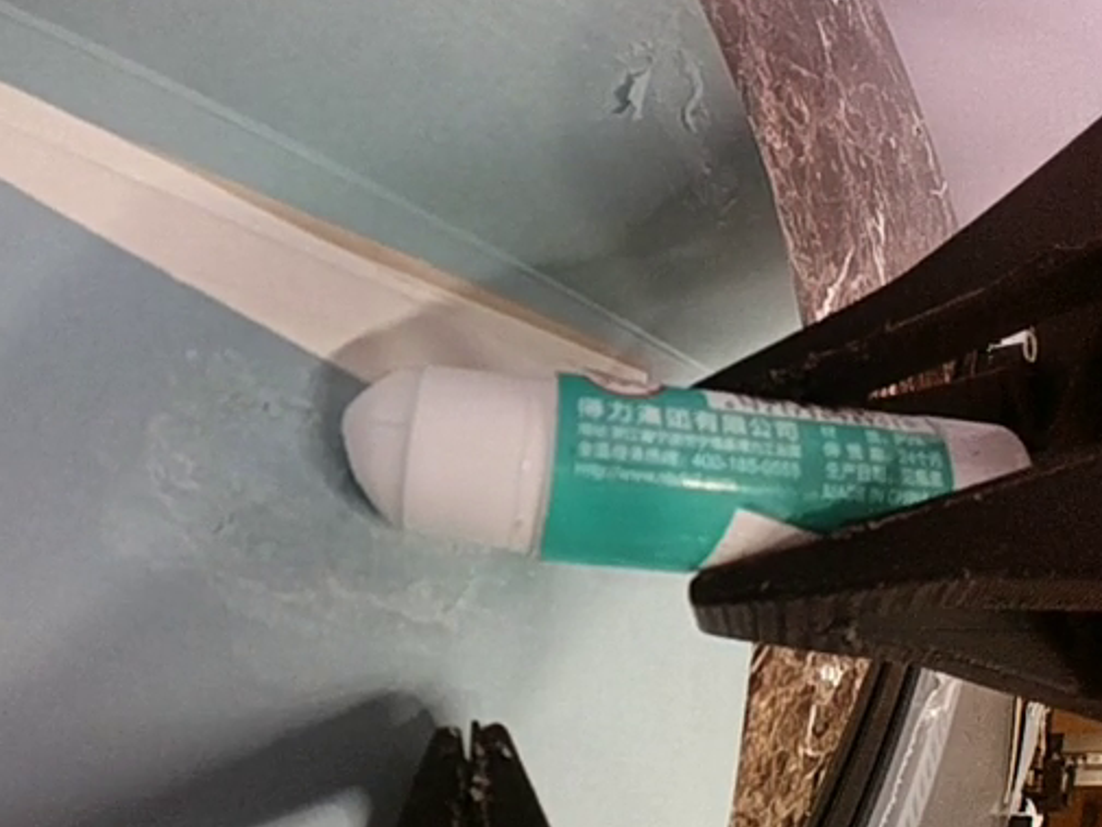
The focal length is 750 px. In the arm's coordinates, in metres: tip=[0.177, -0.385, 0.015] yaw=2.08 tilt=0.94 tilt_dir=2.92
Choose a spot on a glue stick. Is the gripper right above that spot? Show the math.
Glue stick: pixel (575, 470)
Where the gripper would land: (445, 747)
Gap right in the image ~ -0.006 m (measured parallel to the ground, though from here the point appears right of the landing spot)
Gap up in the image ~ 0.038 m
Image right, in the arm's axes = (cos(yaw), sin(yaw)) = (cos(2.08), sin(2.08)) = (-0.487, 0.873)
Image up, in the arm's axes = (-sin(yaw), cos(yaw)) = (-0.873, -0.487)
Move = gap right * image right + gap up * image up = -0.006 * (-0.487, 0.873) + 0.038 * (-0.873, -0.487) = (-0.030, -0.024) m
Target = tip + move = (0.177, -0.385) + (-0.030, -0.024) = (0.147, -0.409) m
Distance to move = sqrt((-0.030)**2 + (-0.024)**2) = 0.038 m
Lined up (within 0.02 m)? 0.038 >= 0.02, so no
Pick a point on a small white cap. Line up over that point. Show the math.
Small white cap: pixel (450, 448)
Where the gripper would land: (445, 747)
Gap right in the image ~ -0.015 m
Gap up in the image ~ 0.041 m
Image right, in the arm's axes = (cos(yaw), sin(yaw)) = (cos(2.08), sin(2.08)) = (-0.487, 0.873)
Image up, in the arm's axes = (-sin(yaw), cos(yaw)) = (-0.873, -0.487)
Move = gap right * image right + gap up * image up = -0.015 * (-0.487, 0.873) + 0.041 * (-0.873, -0.487) = (-0.028, -0.033) m
Target = tip + move = (0.177, -0.385) + (-0.028, -0.033) = (0.149, -0.418) m
Distance to move = sqrt((-0.028)**2 + (-0.033)**2) = 0.043 m
Lined up to begin with (within 0.02 m)? 0.043 >= 0.02, so no
